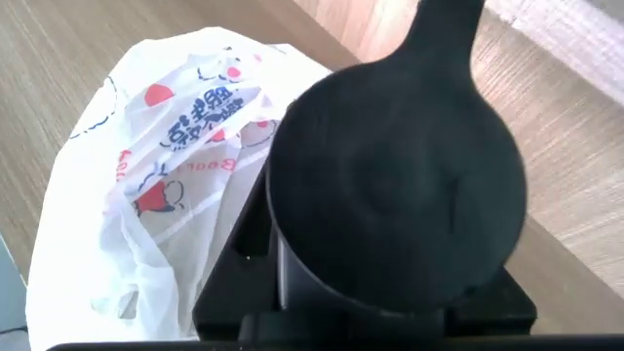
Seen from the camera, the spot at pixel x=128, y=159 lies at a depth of thirty-one centimetres.
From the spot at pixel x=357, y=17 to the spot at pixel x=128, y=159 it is thirty-two centimetres.
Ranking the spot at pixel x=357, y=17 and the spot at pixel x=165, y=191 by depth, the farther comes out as the spot at pixel x=357, y=17.
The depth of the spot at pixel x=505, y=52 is thirty-one centimetres.
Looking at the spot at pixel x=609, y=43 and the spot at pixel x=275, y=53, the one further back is the spot at pixel x=275, y=53.
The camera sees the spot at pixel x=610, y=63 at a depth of fifteen centimetres.
